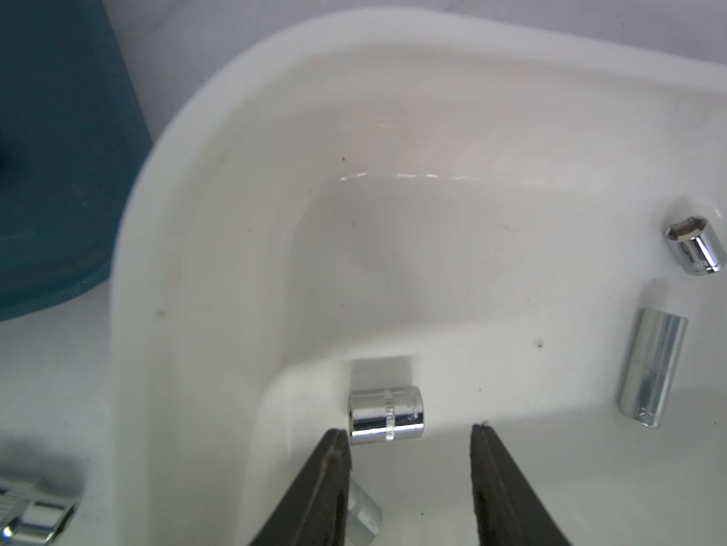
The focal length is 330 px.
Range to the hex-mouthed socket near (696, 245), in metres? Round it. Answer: Around 0.14 m
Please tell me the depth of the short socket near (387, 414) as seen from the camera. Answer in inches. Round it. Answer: Around 5 in
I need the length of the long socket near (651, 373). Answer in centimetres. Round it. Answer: Around 5 cm
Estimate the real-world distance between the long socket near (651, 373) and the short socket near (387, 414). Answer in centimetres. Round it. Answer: Around 12 cm
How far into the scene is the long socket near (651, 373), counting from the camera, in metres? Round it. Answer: Around 0.15 m
